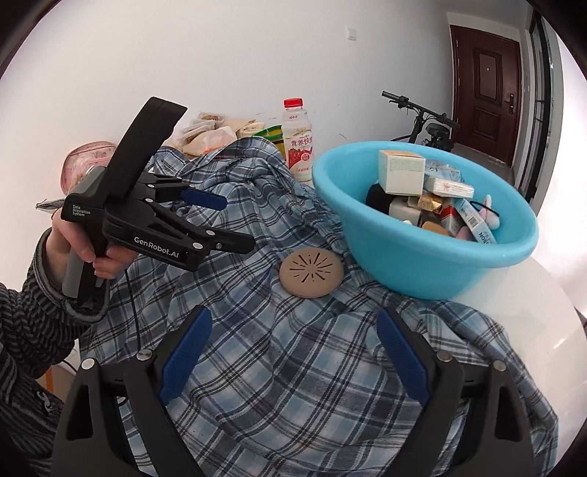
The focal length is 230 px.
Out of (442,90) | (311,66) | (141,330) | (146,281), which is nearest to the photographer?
(141,330)

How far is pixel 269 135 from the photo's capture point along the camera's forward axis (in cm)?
59.5

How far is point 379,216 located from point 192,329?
0.14 m

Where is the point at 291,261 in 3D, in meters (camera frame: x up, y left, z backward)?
(-0.020, 0.000, -0.296)

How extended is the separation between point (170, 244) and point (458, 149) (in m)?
3.90

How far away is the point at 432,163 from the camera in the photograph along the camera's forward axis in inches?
11.41

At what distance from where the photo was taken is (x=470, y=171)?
0.27 metres

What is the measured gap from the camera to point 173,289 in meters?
0.29

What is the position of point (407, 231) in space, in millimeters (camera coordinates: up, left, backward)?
(10, -81, -144)

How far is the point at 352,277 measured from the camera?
11.01 inches

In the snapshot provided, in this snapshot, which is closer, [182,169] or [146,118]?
[146,118]

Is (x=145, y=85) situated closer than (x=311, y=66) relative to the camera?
Yes

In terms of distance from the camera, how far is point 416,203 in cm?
29.4

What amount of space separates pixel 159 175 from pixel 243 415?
0.27 m

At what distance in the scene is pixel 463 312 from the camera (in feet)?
0.63

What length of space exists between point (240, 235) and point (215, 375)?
6.03 inches

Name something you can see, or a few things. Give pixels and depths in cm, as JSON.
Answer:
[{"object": "light blue plastic bowl", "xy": [422, 272], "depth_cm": 18.2}, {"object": "red-capped drink bottle", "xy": [298, 139], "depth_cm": 43.6}, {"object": "crumpled blue plaid shirt", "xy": [293, 385], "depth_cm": 19.0}, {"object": "round tan disc", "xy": [312, 272], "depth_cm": 28.0}]

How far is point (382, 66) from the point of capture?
1108mm
